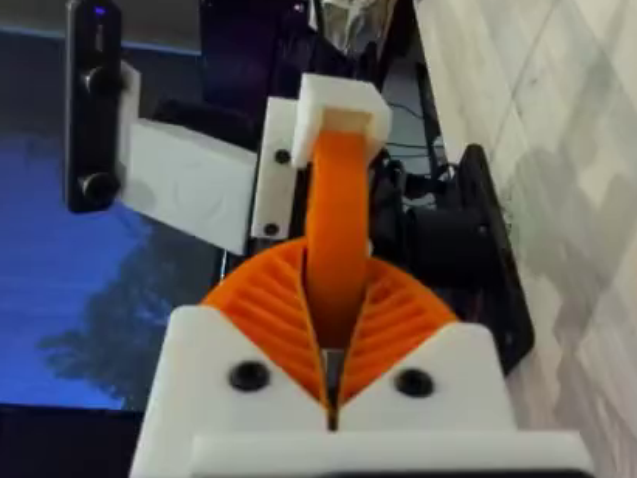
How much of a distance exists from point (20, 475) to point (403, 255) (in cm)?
159.9

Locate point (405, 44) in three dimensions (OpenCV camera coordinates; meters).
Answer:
(0.205, -0.460, 1.325)

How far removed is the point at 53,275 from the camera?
7.822 ft

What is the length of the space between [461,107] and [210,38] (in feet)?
4.90

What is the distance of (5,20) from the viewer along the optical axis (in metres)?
3.08

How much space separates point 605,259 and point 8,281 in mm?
2481

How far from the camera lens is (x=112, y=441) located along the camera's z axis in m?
1.69

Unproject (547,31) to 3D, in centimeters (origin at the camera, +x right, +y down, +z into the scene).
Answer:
(16.4, -14.8, 40.1)

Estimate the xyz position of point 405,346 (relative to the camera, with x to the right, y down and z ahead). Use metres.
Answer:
(0.024, 0.029, 0.156)

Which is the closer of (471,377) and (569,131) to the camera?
(471,377)

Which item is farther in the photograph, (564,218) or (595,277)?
(564,218)

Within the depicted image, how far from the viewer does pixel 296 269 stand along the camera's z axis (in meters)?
0.17

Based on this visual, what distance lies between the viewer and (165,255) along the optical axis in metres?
2.55

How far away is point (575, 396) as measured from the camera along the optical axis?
0.33m

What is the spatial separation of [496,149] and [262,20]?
149.4cm

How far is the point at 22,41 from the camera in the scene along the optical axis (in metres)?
3.11

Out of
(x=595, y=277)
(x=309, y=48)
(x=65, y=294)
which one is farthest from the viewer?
(x=65, y=294)

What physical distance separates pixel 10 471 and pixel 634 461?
1748mm

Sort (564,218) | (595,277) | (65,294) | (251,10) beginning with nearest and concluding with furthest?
(595,277) < (564,218) < (251,10) < (65,294)

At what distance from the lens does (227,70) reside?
1.94 m

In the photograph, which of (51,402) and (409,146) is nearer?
(51,402)

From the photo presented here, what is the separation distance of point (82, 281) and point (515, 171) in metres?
2.29

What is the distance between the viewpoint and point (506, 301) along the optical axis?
1.327 ft
